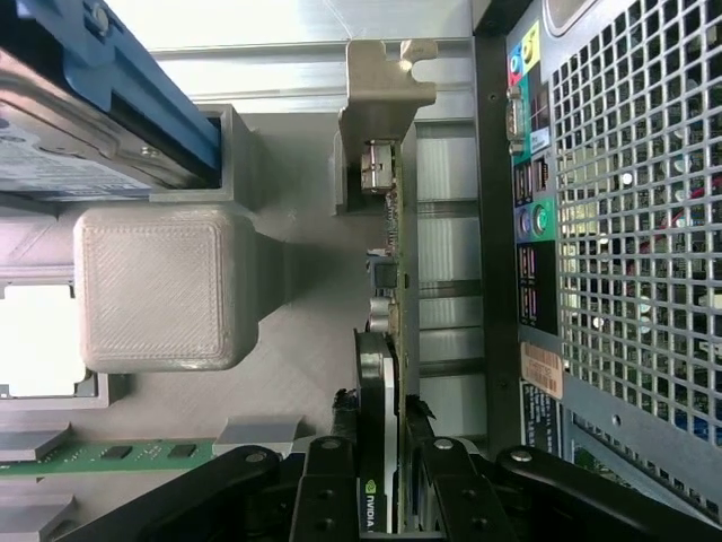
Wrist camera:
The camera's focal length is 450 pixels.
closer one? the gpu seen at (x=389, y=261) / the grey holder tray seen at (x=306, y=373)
The gpu
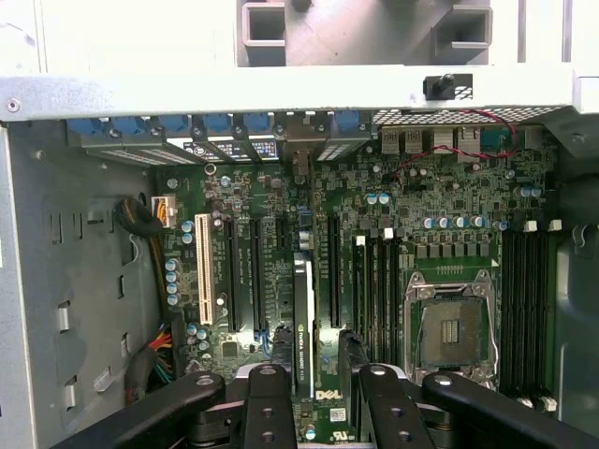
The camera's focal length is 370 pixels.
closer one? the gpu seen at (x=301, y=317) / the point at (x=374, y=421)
The point at (x=374, y=421)
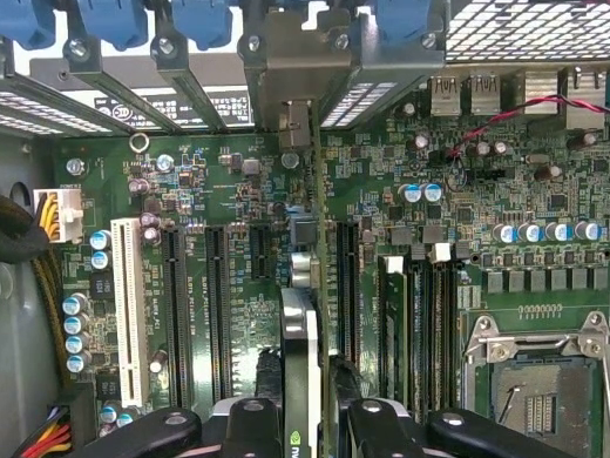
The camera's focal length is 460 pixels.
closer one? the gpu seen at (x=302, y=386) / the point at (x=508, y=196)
The gpu seen at (x=302, y=386)
